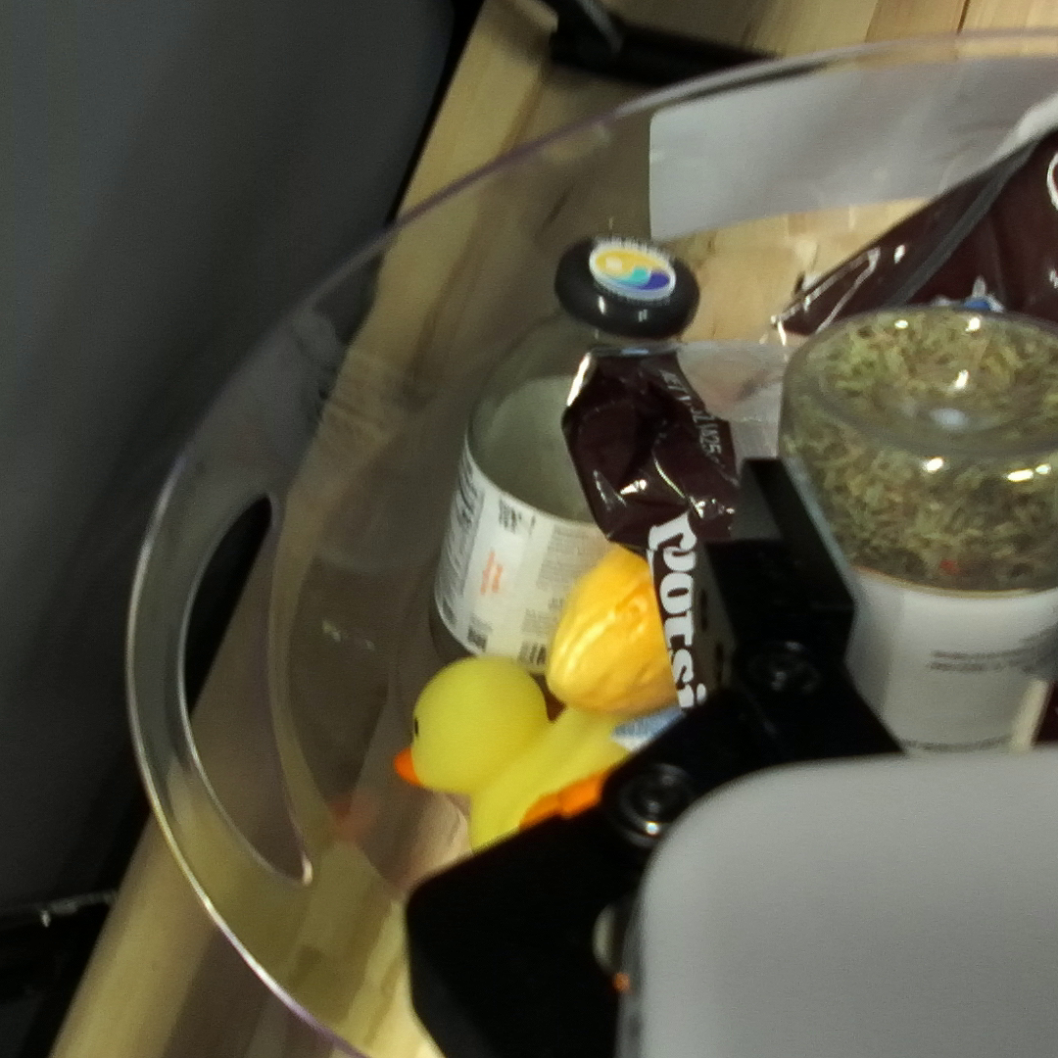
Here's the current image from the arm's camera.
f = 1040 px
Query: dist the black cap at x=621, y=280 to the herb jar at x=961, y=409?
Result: 17.0 cm
